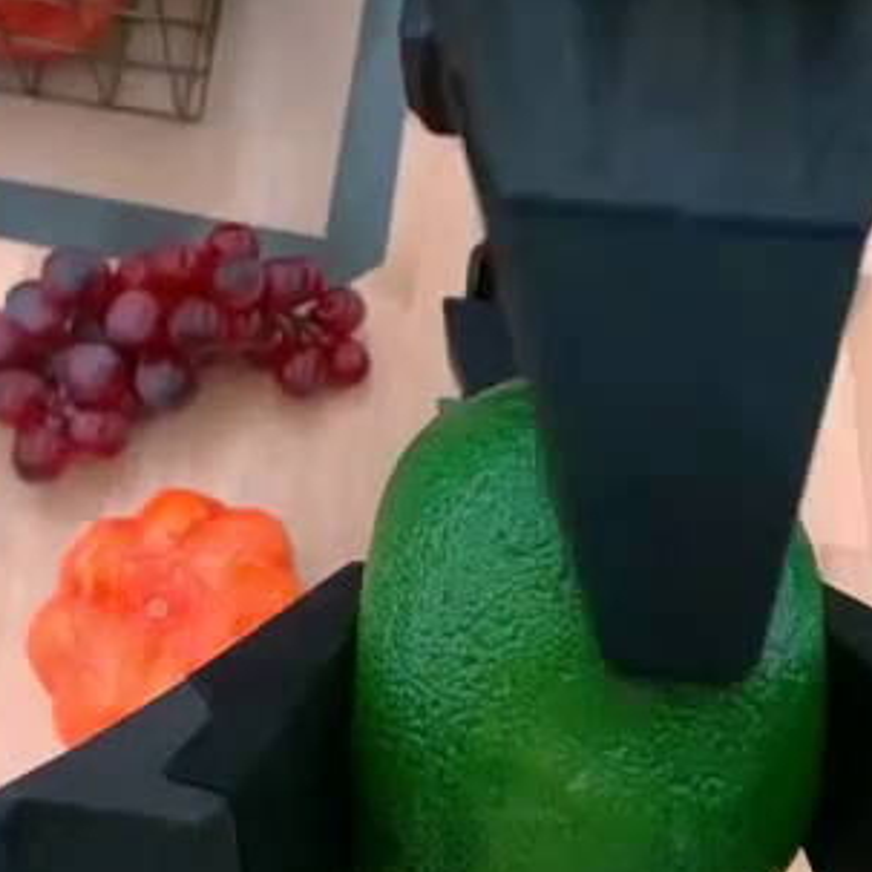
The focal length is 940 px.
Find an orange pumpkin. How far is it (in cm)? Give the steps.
Pixel: (174, 582)
Edges: (36, 667), (271, 517)
Size in pixels = √((271 - 36)² + (667 - 517)²) = 279 px
Actual size ≈ 7.2 cm
Distance = focal length × actual size / size in pixels = 940 × 7.2 / 279 = 24.3 cm
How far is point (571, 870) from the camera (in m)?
0.073
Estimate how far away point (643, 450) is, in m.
0.069
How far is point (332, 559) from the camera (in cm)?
31.3
